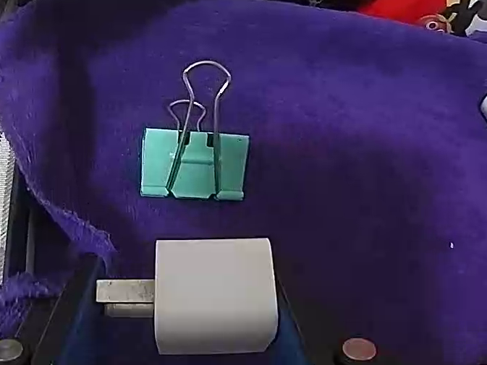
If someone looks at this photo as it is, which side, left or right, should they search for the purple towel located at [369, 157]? right
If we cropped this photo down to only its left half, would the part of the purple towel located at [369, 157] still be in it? no
